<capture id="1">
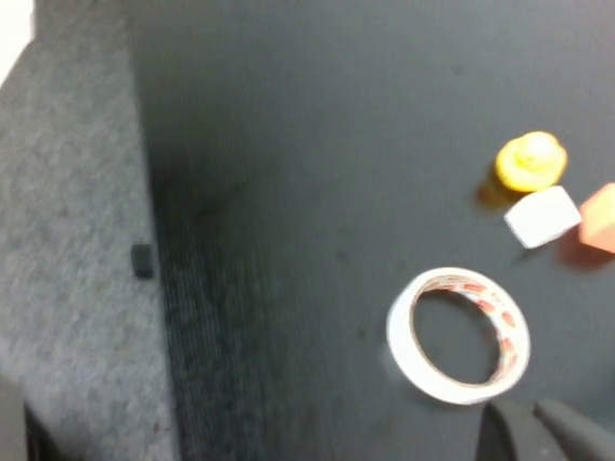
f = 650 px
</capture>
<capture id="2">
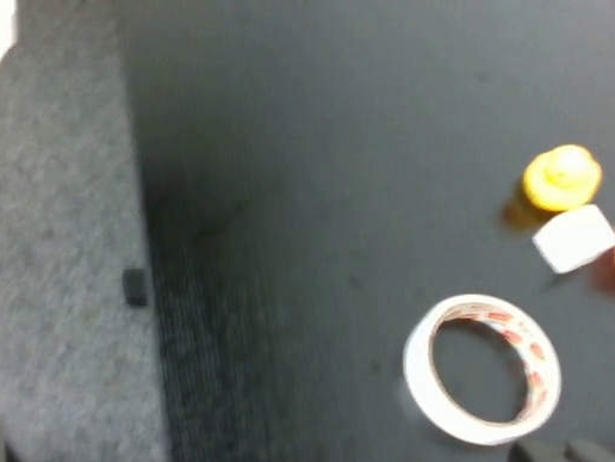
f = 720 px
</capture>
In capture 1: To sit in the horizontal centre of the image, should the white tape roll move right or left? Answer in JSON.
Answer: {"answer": "left"}
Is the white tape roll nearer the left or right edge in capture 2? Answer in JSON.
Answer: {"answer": "right"}
